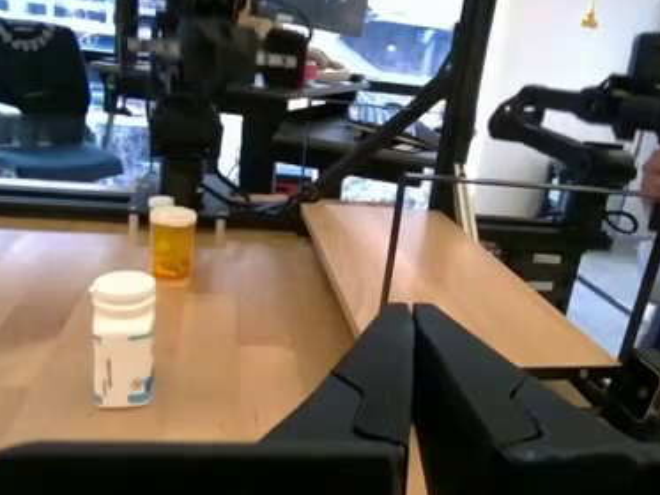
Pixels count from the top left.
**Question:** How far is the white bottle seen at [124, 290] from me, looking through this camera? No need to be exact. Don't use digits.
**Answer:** Thirty-seven centimetres

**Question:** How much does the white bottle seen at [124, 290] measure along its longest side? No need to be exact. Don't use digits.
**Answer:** Nine centimetres

